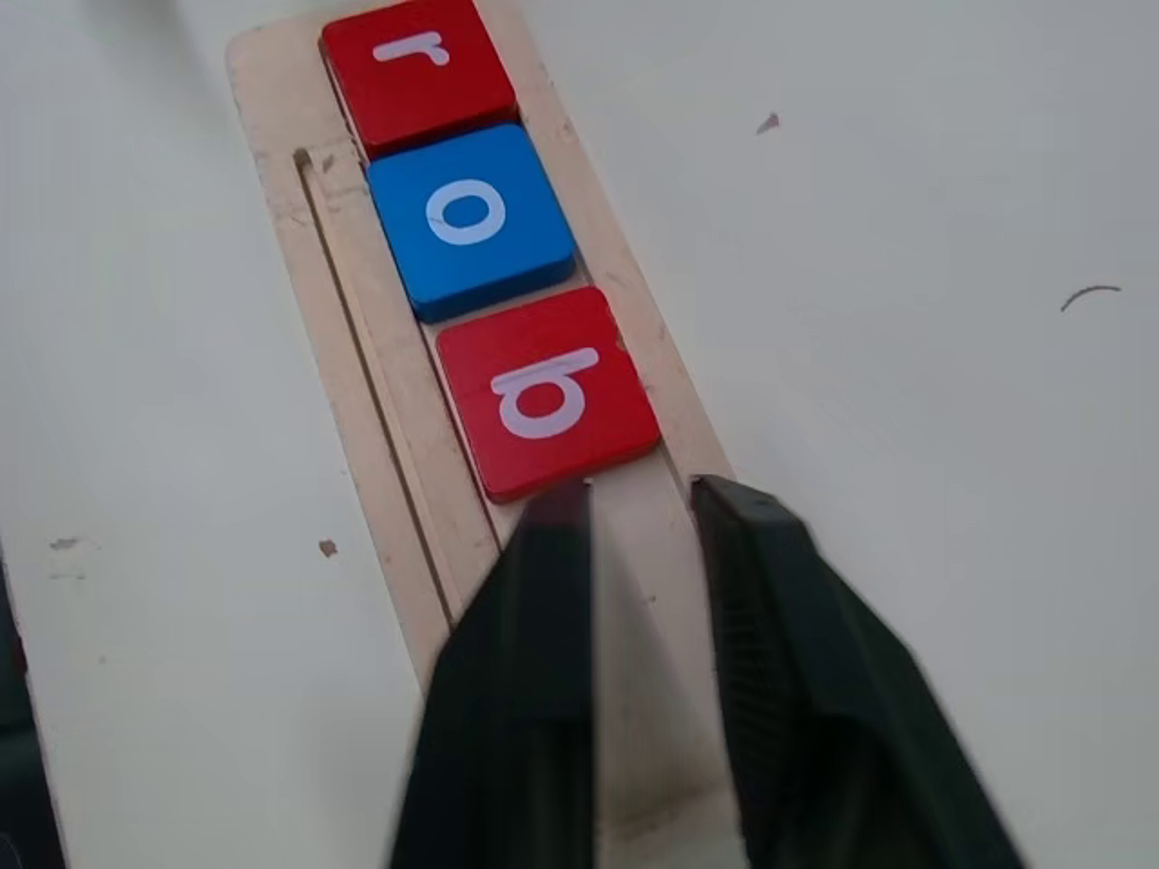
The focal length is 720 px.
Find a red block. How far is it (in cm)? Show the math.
Position in the image: (549, 397)
Endpoints: (461, 420), (631, 362)
Apparent size = sqrt((631 - 461)^2 + (420 - 362)^2) = 180 px
True size ≈ 2.9 cm
Depth = focal length * true size / apparent size = 720 * 2.9 / 180 = 11.6 cm
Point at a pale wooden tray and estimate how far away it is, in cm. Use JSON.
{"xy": [437, 533], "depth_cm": 11.3}
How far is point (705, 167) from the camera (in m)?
0.15
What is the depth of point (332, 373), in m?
0.12
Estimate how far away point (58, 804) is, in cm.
11.6
